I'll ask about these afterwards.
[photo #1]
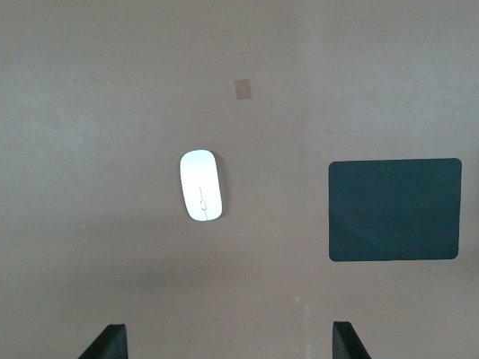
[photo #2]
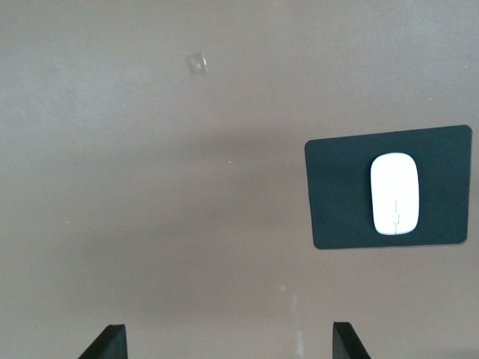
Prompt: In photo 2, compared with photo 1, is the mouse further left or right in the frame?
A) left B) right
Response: B

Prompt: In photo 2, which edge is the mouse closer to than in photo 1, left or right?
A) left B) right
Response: B

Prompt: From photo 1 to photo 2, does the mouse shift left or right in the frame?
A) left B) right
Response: B

